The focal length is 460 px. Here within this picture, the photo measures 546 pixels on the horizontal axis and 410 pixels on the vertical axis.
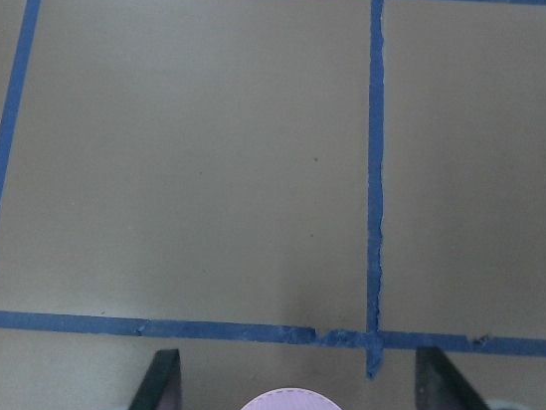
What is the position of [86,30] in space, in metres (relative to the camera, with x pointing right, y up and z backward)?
(-0.132, 0.123, -0.320)

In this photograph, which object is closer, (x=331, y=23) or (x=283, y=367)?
(x=283, y=367)

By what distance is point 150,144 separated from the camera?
302 mm

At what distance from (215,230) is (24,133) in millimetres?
144

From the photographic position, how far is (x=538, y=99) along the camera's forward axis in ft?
1.029

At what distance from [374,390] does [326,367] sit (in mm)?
30

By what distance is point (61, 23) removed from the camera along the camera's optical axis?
0.321 meters

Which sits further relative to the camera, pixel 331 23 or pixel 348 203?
pixel 331 23

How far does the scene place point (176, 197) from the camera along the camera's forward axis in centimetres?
29.4

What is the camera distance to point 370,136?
0.306 m

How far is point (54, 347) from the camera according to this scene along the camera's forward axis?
0.895ft

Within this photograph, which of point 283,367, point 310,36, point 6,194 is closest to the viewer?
point 283,367

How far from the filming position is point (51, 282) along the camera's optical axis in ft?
0.922

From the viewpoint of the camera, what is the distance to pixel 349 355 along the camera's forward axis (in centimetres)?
27.5

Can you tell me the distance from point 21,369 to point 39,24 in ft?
0.760

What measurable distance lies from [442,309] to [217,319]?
13.5 cm

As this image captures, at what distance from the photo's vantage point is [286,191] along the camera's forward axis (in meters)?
0.296

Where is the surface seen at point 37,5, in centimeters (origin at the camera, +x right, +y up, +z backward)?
(-16.9, 14.3, -32.3)

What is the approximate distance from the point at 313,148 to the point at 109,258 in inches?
5.80

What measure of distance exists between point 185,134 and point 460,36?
0.203 meters

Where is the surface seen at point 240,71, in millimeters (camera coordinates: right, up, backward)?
(-23, 92, -315)

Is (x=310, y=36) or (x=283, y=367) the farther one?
(x=310, y=36)

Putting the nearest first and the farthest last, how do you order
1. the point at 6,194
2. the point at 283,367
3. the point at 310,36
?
the point at 283,367, the point at 6,194, the point at 310,36
